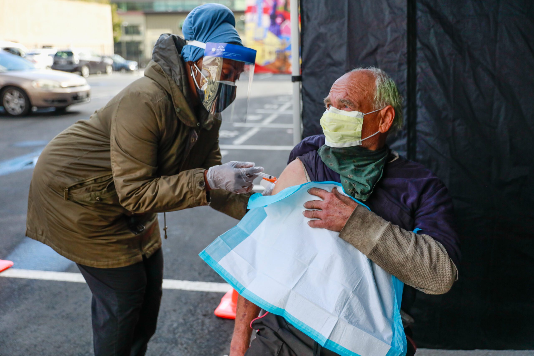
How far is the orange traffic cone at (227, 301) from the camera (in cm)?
334.4
